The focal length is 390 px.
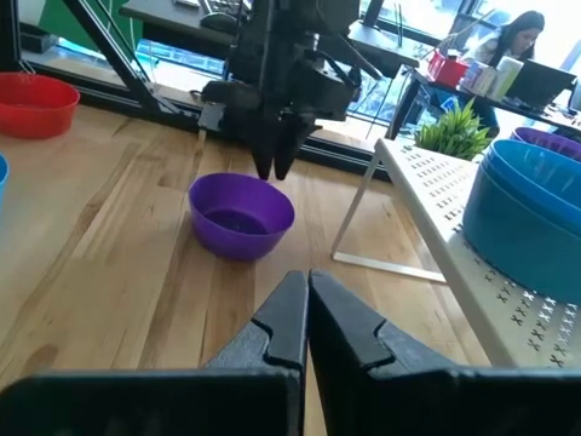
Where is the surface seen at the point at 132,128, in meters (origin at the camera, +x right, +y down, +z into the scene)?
(-0.241, -0.136, 0.587)

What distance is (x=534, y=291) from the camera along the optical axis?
0.768 ft

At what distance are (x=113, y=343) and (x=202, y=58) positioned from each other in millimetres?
1031

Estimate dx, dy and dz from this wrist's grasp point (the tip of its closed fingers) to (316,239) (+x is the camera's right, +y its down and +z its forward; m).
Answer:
(0.027, 0.007, 0.386)

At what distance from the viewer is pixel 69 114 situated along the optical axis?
1.669 ft

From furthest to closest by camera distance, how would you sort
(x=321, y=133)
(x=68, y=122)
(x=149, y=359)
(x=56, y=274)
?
(x=321, y=133)
(x=68, y=122)
(x=56, y=274)
(x=149, y=359)

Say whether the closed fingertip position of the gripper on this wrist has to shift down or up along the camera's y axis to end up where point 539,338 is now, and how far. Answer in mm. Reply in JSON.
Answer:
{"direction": "down", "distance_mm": 41}

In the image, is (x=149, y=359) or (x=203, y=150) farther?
(x=203, y=150)

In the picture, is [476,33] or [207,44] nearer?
[207,44]

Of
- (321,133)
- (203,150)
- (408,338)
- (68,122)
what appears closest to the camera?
(408,338)

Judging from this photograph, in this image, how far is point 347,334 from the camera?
70 mm

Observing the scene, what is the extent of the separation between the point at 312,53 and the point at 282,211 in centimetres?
17.2

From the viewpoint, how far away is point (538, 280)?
22.8 centimetres

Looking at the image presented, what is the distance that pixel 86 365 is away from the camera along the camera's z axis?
0.273m

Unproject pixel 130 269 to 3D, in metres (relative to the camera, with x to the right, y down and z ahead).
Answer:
(-0.151, 0.048, 0.361)

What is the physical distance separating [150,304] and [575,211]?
12.03 inches

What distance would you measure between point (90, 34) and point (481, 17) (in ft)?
11.497

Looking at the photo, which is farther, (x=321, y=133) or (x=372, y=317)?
(x=321, y=133)

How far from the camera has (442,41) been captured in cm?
334.5

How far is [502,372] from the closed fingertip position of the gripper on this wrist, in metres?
0.074

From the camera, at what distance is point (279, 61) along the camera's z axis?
1.297ft

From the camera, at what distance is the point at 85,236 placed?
37.6 centimetres

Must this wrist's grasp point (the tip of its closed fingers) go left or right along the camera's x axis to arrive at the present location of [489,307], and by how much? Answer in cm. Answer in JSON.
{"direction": "right", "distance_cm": 10.0}

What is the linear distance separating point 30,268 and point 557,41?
13.375 feet

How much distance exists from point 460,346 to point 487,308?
0.766 ft

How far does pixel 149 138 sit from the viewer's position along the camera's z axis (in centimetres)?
57.8

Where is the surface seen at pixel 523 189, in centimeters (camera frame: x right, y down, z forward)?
(12.6, -1.5, 21.7)
